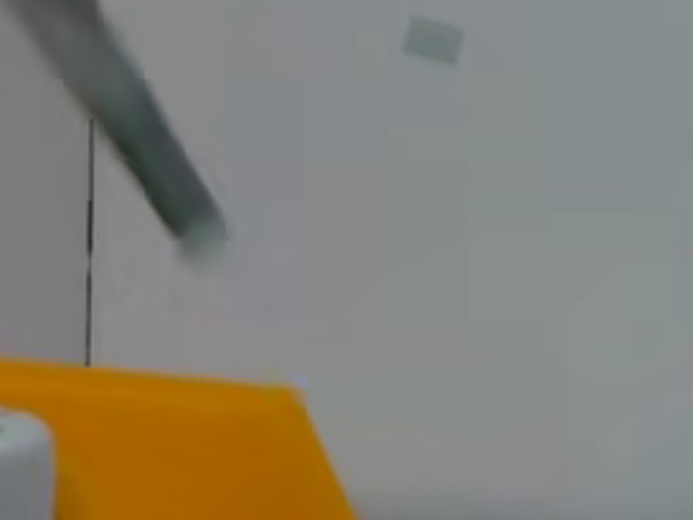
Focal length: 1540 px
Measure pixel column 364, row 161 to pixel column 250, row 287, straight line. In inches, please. 3.7
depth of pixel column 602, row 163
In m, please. 0.783
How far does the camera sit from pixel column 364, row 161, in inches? 32.3
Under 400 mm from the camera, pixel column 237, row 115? No
